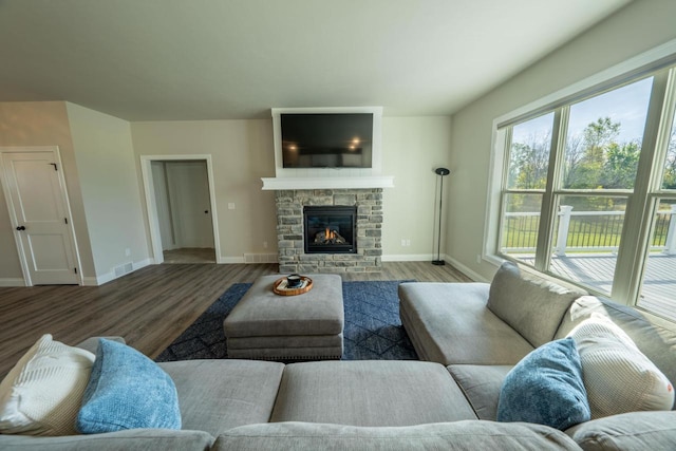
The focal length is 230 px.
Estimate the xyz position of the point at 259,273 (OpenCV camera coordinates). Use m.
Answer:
(-1.32, 0.80, 3.91)

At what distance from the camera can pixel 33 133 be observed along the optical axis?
316 cm

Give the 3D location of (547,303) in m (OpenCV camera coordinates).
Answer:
(1.26, 0.47, 1.40)

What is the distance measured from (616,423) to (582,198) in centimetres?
222

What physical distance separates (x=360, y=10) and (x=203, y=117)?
334cm

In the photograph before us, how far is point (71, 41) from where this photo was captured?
75.9 inches

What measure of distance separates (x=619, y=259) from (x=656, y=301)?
32 cm

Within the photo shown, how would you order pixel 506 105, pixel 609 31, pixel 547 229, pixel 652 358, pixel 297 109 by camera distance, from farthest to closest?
1. pixel 297 109
2. pixel 506 105
3. pixel 547 229
4. pixel 609 31
5. pixel 652 358

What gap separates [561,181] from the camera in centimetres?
228

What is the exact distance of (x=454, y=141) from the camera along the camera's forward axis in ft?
13.2

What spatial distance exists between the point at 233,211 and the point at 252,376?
3588mm

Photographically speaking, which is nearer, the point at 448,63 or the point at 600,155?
the point at 600,155

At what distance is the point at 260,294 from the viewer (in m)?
2.09

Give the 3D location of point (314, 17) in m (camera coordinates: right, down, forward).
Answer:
(-0.18, -1.56, 1.75)

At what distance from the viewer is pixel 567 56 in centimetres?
206

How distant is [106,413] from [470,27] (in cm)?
295

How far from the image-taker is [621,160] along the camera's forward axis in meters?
1.78

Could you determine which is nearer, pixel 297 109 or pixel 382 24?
pixel 382 24

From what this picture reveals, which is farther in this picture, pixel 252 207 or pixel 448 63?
pixel 252 207

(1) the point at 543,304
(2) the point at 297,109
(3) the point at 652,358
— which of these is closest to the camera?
(3) the point at 652,358

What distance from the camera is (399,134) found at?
411cm

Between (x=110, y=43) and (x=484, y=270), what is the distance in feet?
15.6

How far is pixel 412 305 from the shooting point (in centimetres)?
187
